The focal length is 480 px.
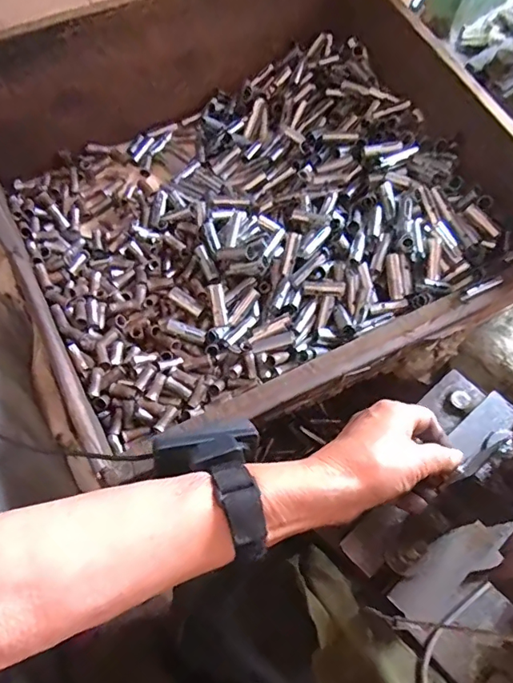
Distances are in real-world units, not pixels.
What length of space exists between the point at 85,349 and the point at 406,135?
1.214 ft

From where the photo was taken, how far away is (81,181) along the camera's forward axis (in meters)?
0.555

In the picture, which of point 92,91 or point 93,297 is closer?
point 93,297

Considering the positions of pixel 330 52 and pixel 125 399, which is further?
pixel 330 52

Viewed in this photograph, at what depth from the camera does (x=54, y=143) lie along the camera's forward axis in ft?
1.836

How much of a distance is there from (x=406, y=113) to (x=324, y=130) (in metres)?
0.083

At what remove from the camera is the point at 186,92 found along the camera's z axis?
1.985 feet

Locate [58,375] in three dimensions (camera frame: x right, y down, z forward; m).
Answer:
(-0.162, 0.030, 0.388)

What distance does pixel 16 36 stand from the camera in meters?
0.459

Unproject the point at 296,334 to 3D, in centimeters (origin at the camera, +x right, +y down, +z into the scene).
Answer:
(3.6, -0.2, 44.4)

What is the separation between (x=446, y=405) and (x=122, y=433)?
0.297 metres

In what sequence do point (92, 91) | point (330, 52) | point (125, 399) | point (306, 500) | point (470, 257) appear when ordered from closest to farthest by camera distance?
point (306, 500) → point (125, 399) → point (470, 257) → point (92, 91) → point (330, 52)

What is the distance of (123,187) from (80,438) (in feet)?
1.017

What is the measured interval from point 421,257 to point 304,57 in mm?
297

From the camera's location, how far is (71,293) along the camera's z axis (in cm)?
44.5

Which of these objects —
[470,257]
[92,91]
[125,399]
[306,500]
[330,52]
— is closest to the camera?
[306,500]

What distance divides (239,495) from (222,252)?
0.269m

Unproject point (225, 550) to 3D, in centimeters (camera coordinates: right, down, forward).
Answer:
(-1.9, 12.5, 26.7)

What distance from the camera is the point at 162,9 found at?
514mm

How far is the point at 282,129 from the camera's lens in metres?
0.580

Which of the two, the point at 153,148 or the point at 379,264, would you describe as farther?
the point at 153,148

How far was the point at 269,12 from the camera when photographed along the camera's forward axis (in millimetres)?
582

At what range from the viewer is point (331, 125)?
1.850 feet
